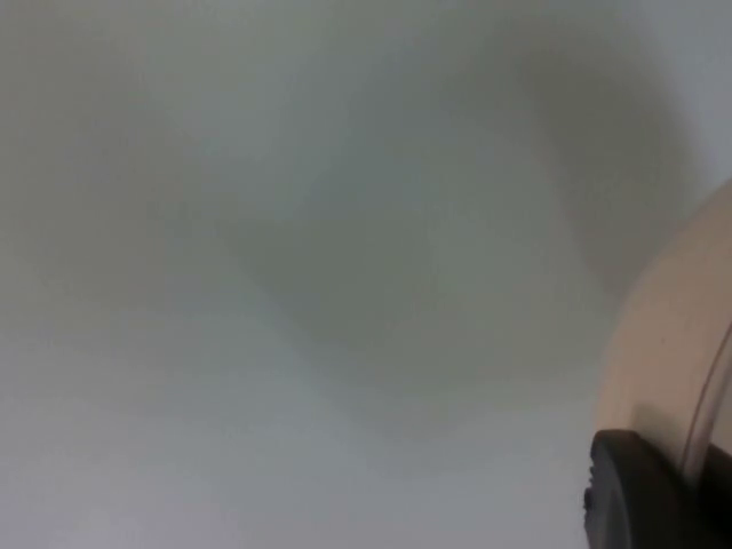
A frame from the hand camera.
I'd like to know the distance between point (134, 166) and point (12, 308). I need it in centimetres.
6.0 centimetres
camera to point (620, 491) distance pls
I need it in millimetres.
117 millimetres
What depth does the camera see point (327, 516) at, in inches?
9.8 inches
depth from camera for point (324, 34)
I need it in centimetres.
22.4 centimetres
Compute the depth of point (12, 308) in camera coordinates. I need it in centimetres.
22.5 centimetres
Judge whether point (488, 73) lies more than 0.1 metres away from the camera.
yes
